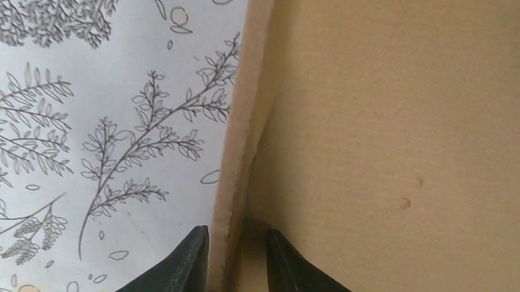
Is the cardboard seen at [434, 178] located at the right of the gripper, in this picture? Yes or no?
yes
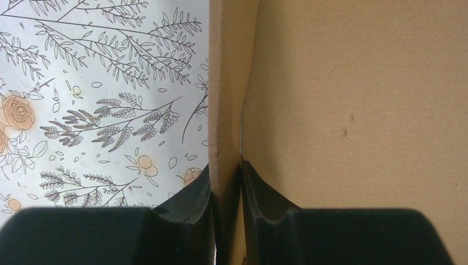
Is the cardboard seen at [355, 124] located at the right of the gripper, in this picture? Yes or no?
yes
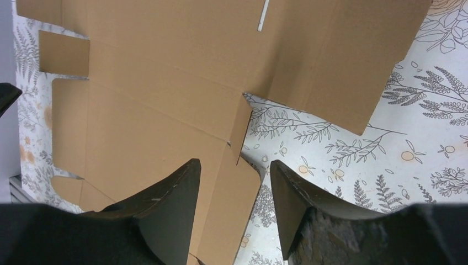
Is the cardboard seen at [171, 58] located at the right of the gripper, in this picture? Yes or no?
no
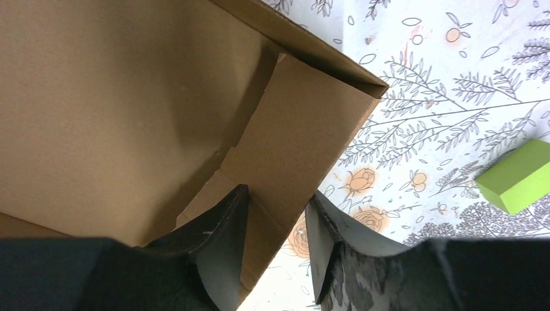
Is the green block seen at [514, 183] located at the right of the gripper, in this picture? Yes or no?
yes
